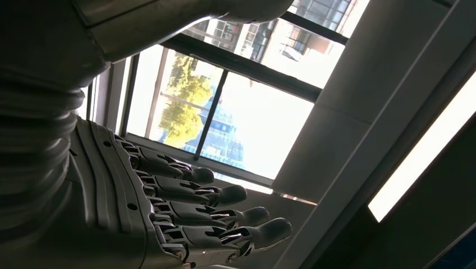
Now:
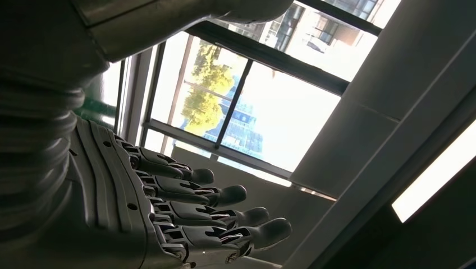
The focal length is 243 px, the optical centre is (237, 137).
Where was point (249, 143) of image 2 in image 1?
[230, 152]
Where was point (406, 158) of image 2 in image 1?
[379, 159]
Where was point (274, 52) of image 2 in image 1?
[249, 62]
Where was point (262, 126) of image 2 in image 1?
[243, 134]
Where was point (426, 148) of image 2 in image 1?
[396, 149]
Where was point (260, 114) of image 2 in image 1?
[240, 122]
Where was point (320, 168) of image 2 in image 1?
[300, 174]
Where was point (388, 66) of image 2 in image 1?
[357, 73]
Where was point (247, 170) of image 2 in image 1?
[228, 180]
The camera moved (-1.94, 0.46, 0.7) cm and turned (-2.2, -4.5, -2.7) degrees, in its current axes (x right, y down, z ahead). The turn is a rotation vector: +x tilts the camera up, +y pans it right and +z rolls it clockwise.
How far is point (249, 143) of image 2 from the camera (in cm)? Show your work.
Match in image 1: (230, 152)
Lens distortion: small
Without the rotation = (230, 152) rotated by (2.2, 4.5, 2.7) degrees = (249, 143)
Parallax in x = 249 - 249 = 0 px, too small to triangulate
Depth ≈ 290.8 cm
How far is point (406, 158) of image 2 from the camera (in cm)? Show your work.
Match in image 1: (379, 159)
Lens distortion: small
Without the rotation = (379, 159) rotated by (2.2, 4.5, 2.7) degrees = (404, 158)
Parallax in x = 404 - 406 = -2 px, too small to triangulate
Depth ≈ 238.2 cm
